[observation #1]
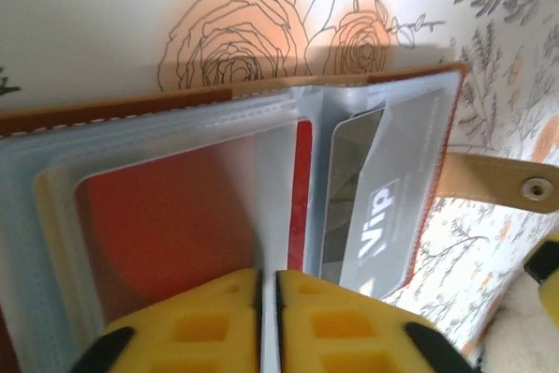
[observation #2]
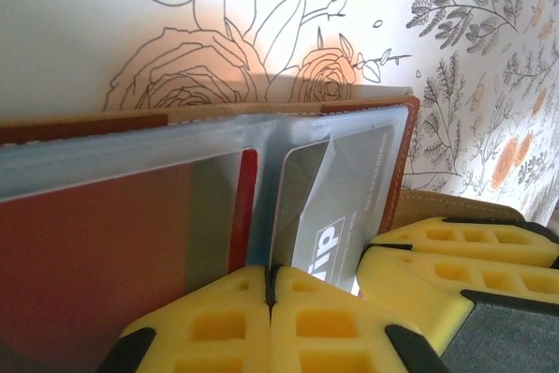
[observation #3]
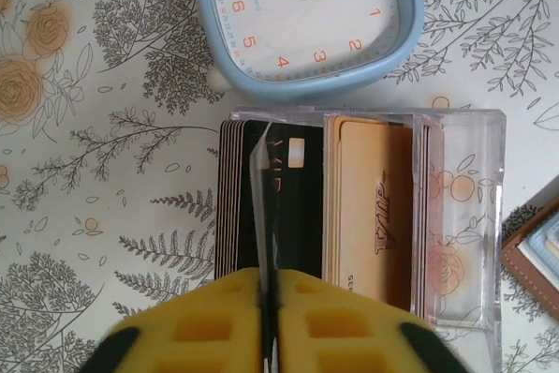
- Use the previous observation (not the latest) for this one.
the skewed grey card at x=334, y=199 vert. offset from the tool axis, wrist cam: Up by 1.7 cm.
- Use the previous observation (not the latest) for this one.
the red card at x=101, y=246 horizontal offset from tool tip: Left by 3.0 cm.
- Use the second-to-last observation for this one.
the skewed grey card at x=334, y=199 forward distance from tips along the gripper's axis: 1.5 cm.
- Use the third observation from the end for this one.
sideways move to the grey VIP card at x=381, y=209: Right by 3.7 cm.
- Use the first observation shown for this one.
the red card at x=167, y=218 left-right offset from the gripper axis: Left by 2.0 cm.
